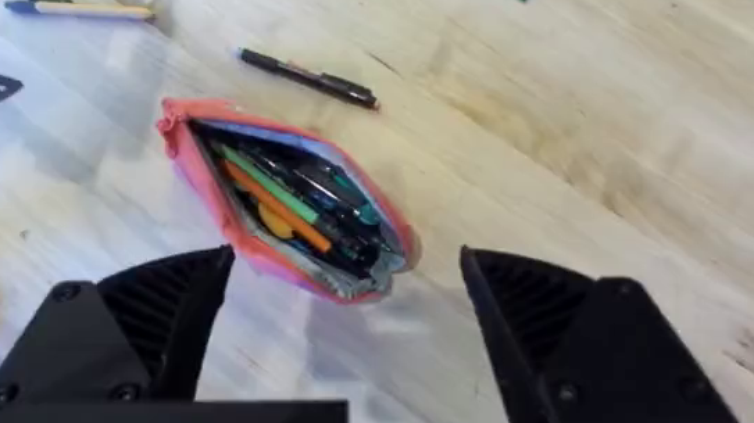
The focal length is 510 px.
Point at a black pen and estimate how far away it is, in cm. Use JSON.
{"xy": [310, 75], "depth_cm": 44.4}
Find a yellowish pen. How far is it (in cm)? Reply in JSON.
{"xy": [79, 7], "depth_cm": 47.6}
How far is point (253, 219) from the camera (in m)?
0.39
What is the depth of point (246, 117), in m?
0.36
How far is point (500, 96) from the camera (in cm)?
43.2
